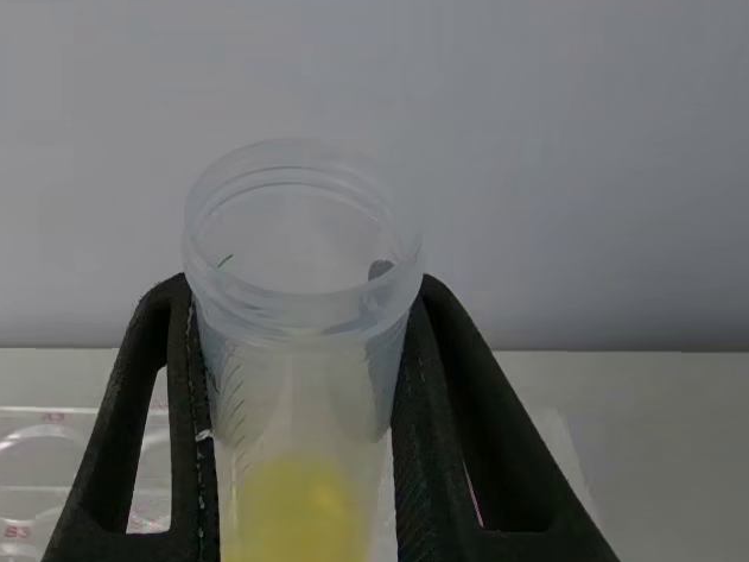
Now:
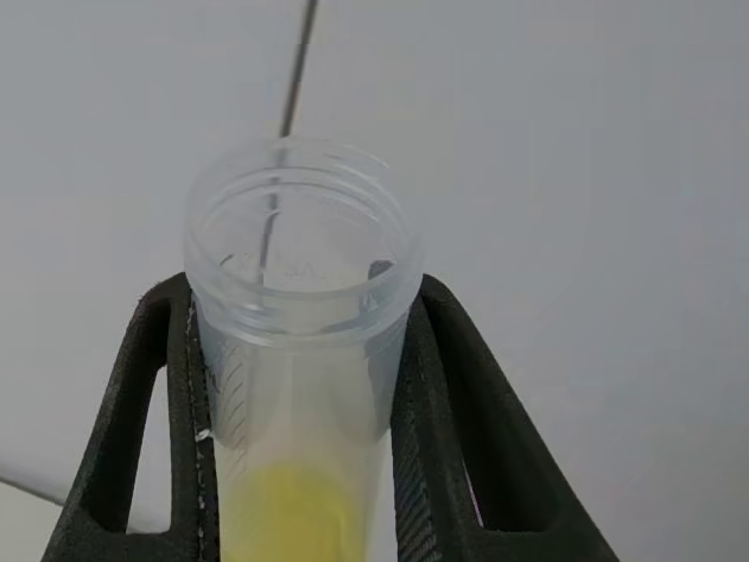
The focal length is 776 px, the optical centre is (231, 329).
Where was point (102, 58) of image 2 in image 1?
out of view
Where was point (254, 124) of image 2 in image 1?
out of view
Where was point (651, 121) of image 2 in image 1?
out of view
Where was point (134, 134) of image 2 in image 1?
out of view
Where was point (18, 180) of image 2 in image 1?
out of view
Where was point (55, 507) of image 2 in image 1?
out of view
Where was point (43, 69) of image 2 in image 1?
out of view
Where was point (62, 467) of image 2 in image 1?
out of view
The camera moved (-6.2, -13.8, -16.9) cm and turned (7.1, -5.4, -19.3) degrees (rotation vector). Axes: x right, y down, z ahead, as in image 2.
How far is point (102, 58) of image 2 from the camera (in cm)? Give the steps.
Same point in image 1: out of view, so can't triangulate
Depth ≈ 35.9 cm
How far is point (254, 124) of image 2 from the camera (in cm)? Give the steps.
Same point in image 1: out of view, so can't triangulate
Depth ≈ 35.2 cm
